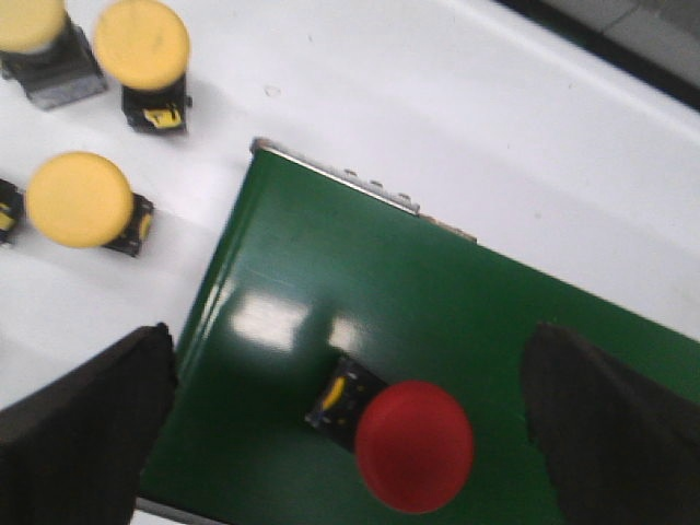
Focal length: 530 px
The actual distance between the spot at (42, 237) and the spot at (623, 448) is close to 0.28m.
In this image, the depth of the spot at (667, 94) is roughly 0.38m.
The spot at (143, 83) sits 0.22m from the camera.
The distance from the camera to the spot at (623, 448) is 0.08m.
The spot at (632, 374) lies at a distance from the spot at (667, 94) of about 0.36m.
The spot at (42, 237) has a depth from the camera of 0.27m.
